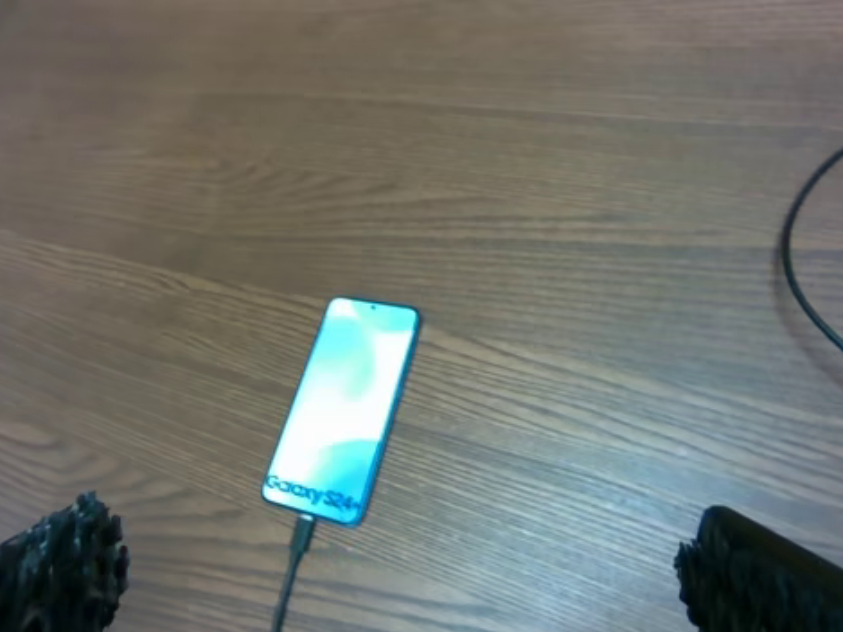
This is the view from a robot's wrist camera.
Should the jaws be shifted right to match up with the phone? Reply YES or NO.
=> NO
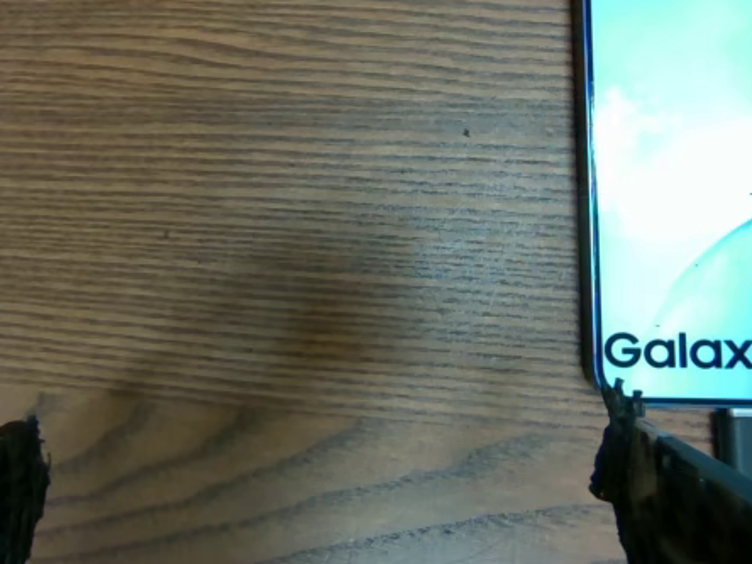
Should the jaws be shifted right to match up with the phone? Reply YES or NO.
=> YES
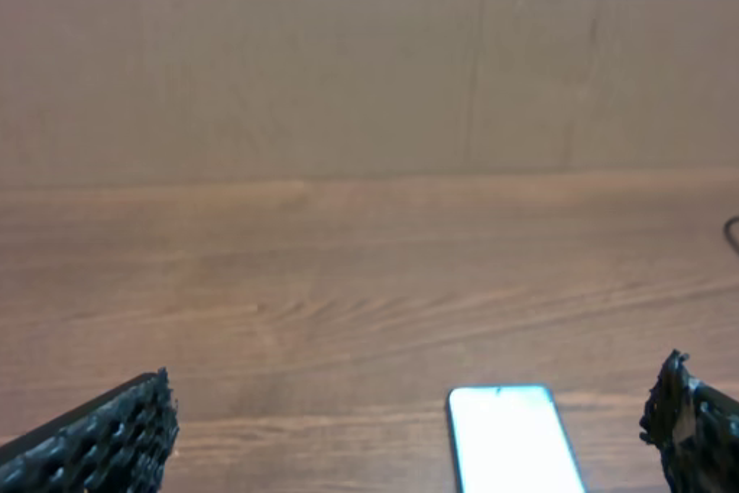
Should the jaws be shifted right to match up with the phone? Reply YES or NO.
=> YES
